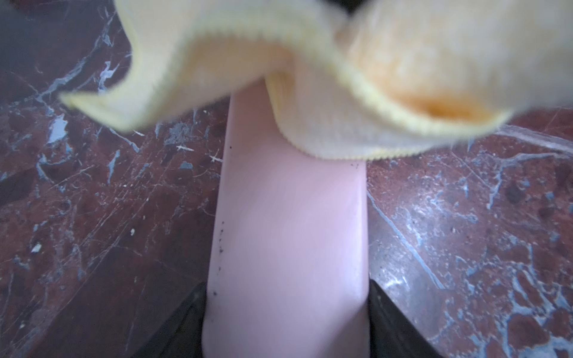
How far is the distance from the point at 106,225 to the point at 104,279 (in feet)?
0.098

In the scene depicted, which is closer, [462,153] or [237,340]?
[237,340]

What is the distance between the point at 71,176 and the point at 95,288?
74 millimetres

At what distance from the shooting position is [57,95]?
156 millimetres

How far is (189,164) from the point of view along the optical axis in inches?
5.21

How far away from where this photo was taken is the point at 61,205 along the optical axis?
13.5 cm

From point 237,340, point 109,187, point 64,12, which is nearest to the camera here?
point 237,340

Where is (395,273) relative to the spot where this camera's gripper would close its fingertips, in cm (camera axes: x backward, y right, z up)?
(-1.2, 5.8, 0.3)

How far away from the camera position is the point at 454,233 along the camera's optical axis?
0.356 ft

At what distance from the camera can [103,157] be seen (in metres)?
0.140

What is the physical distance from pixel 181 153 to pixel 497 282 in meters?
0.192

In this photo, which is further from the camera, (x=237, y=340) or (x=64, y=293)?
(x=64, y=293)

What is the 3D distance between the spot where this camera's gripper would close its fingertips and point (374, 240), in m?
0.055

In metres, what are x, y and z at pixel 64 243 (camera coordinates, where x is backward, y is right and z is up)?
(-0.129, -0.142, -0.039)

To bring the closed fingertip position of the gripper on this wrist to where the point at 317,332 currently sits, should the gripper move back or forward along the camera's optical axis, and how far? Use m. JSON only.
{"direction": "back", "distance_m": 0.021}

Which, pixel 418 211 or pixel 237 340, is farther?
pixel 418 211

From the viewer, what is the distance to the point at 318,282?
7.8 cm

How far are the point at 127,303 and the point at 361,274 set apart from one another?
13.2 centimetres

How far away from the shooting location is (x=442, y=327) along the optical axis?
100 millimetres

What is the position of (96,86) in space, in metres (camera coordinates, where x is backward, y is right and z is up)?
(-0.154, -0.145, 0.066)

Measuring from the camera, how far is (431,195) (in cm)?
11.4

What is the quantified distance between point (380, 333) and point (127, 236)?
144mm

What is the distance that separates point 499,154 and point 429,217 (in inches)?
2.16

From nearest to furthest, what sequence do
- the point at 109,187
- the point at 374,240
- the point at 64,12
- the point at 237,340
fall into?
the point at 237,340, the point at 374,240, the point at 109,187, the point at 64,12

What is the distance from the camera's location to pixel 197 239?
121 millimetres

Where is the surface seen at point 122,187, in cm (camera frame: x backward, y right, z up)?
(-13.3, -10.8, -0.6)

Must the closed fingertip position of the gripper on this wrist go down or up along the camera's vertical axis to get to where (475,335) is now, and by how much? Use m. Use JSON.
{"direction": "down", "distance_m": 0.022}
